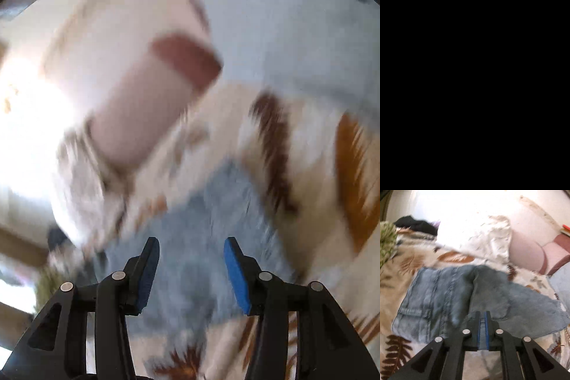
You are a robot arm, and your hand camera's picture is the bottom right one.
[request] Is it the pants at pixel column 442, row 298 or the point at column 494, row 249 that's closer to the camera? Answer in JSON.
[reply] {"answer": "pants at pixel column 442, row 298"}
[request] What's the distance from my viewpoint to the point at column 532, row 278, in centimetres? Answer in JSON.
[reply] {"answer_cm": 46.9}
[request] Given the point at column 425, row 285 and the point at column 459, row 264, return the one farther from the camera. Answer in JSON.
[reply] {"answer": "point at column 459, row 264"}
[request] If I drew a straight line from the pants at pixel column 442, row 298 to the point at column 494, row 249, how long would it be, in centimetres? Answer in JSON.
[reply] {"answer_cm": 35.4}
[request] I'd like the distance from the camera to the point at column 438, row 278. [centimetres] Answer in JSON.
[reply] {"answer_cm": 18.4}
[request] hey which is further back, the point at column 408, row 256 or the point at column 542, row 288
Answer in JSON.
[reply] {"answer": "point at column 542, row 288"}
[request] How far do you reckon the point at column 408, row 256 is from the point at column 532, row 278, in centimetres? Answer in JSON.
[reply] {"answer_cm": 65.0}
